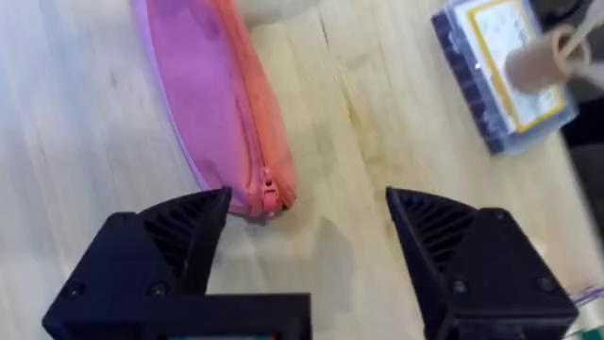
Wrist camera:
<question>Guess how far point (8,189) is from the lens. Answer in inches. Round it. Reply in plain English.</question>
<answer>I'd estimate 10 in.</answer>
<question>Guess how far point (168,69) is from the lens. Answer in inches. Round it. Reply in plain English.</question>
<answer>I'd estimate 11 in.</answer>
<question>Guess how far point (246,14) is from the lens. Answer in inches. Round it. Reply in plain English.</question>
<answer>I'd estimate 13 in.</answer>
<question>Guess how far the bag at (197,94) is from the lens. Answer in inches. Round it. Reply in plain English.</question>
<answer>I'd estimate 10 in.</answer>
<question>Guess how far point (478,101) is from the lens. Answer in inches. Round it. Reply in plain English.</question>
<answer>I'd estimate 16 in.</answer>
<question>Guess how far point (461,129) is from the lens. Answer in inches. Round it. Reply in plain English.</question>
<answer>I'd estimate 17 in.</answer>
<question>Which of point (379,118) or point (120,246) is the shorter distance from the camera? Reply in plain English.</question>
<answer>Point (120,246), it seems.</answer>
